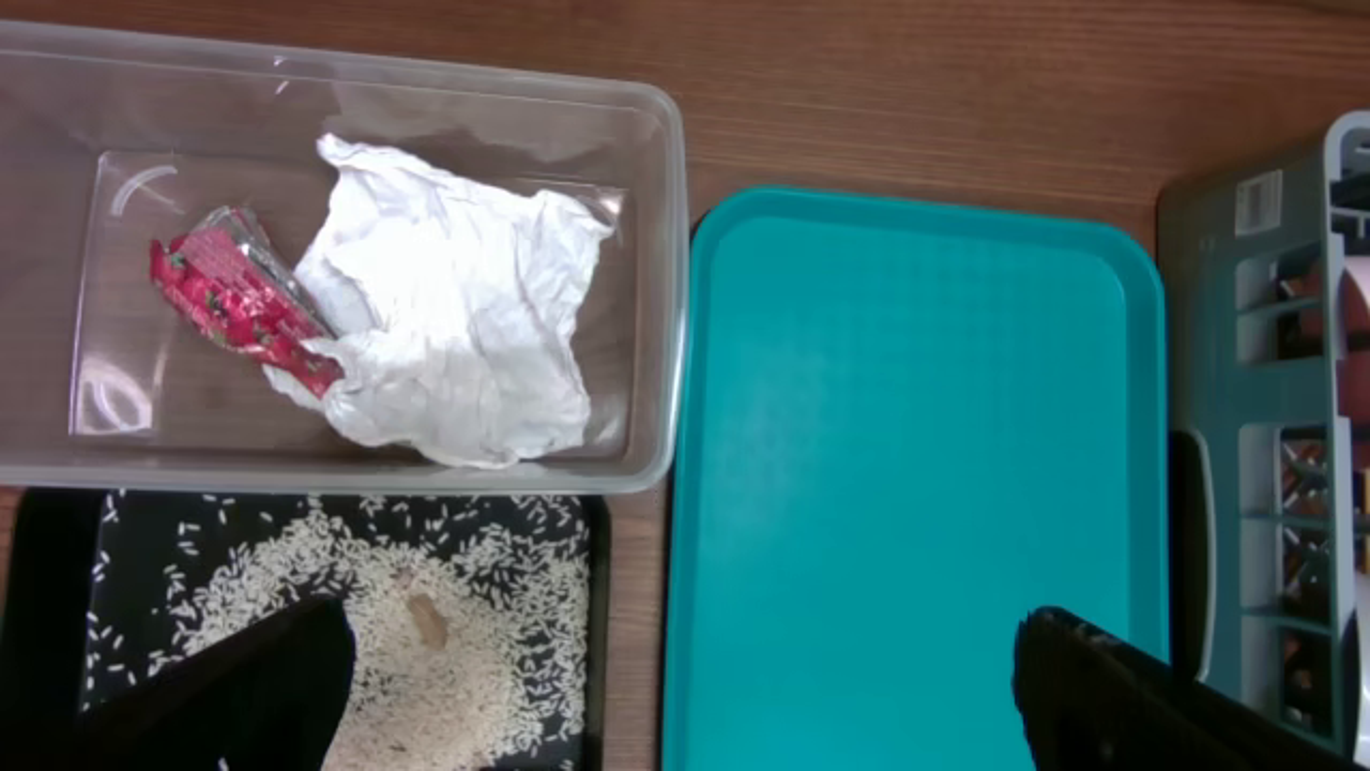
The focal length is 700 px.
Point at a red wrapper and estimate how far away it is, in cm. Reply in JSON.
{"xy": [221, 275], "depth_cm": 34.3}
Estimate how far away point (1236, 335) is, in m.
0.40
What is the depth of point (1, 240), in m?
0.33
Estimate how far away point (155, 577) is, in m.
0.35
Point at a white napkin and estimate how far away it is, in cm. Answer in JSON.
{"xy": [444, 268], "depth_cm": 37.2}
